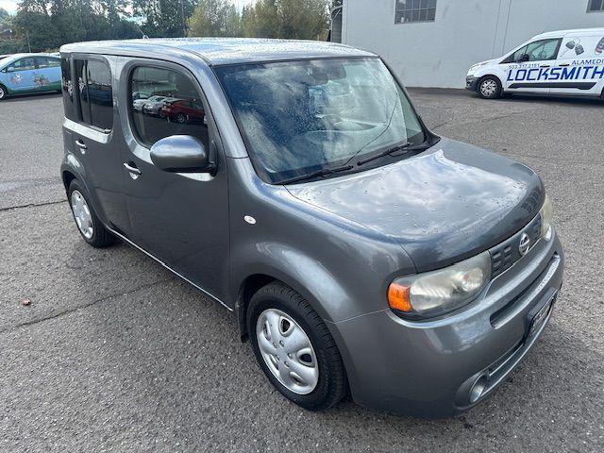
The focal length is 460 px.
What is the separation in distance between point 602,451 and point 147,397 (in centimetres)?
229

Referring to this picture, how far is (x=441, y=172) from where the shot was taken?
2.52 meters

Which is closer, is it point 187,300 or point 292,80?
point 292,80

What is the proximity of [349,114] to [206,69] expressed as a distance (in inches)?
35.1

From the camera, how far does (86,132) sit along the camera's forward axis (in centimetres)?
368

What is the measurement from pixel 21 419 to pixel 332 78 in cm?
262

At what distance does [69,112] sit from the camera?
13.3 ft

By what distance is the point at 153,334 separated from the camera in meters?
3.11

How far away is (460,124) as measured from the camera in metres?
10.4

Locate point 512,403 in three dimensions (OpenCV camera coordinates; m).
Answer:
(1.10, 0.93, 2.41)

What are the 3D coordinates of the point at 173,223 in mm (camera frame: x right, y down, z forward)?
(-822, -21, 2934)

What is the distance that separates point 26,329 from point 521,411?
3.16 metres

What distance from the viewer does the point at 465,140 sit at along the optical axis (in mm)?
8742

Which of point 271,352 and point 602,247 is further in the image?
point 602,247

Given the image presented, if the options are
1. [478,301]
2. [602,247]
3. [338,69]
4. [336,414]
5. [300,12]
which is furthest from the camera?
[300,12]

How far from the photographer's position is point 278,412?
7.99ft

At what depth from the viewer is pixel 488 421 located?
231 cm

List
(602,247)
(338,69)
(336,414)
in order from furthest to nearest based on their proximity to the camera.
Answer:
(602,247) → (338,69) → (336,414)

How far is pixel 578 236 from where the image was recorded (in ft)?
14.1

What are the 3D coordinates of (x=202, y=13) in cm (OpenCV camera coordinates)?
(-1008, -2154, 4656)

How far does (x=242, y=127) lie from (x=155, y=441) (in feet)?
5.39

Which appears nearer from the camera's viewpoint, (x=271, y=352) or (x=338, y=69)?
(x=271, y=352)

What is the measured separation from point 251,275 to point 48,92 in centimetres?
1969
